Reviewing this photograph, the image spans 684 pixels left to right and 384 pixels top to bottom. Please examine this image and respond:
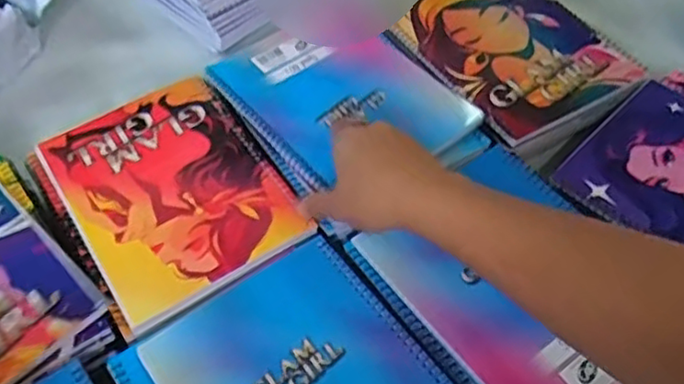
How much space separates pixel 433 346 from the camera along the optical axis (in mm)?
433

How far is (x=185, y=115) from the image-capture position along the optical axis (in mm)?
553

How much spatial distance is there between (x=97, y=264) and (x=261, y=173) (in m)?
0.138

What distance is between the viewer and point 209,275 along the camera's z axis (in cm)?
45.8

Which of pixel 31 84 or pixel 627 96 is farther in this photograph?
pixel 31 84

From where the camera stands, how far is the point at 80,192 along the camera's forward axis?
506mm

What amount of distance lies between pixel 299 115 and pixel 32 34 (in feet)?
1.025

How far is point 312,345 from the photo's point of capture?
425mm

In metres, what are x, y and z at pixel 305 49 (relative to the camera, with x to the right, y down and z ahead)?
(-0.033, -0.129, 0.594)

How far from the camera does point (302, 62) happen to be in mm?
581

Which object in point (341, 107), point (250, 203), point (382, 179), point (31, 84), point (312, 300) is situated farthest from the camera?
point (31, 84)

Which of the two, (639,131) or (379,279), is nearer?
(379,279)

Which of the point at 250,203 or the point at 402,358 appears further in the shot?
the point at 250,203

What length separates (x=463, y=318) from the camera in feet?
1.420

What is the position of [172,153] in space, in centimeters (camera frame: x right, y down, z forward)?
(-13.6, -3.1, 52.7)

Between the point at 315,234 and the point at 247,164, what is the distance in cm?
8.6

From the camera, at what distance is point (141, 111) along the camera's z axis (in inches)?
21.84

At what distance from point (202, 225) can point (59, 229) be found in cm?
10.9

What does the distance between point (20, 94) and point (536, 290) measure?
0.527 metres

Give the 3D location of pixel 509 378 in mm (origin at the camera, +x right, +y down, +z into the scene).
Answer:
(103, 115, 405)

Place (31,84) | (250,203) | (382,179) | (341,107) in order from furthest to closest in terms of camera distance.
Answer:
(31,84) > (341,107) > (250,203) > (382,179)

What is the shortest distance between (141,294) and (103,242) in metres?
0.055

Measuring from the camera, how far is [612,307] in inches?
11.95
